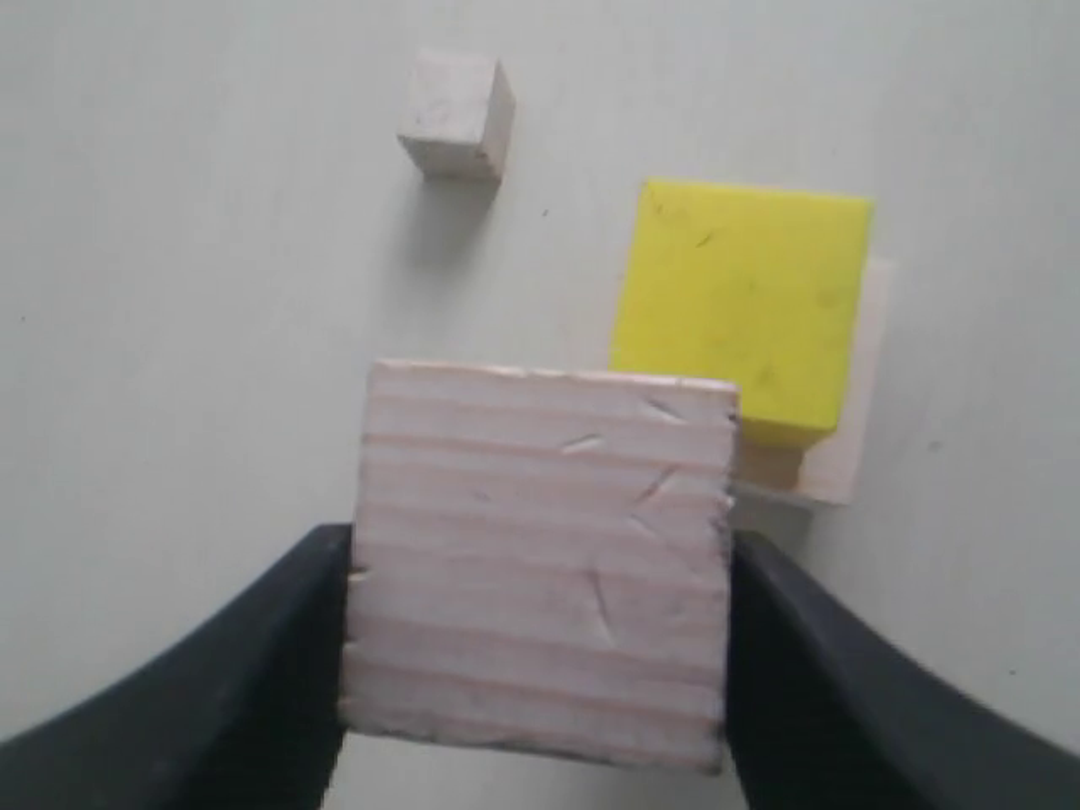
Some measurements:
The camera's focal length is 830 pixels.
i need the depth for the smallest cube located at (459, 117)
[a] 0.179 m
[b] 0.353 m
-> [b] 0.353 m
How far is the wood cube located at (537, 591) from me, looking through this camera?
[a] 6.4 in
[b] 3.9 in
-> [b] 3.9 in
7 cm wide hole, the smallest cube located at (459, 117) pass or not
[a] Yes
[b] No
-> [a] Yes
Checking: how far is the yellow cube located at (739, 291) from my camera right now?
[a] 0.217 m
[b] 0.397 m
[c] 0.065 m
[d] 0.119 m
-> [a] 0.217 m
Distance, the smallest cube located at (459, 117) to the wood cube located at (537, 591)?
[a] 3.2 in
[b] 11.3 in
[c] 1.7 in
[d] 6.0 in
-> [b] 11.3 in
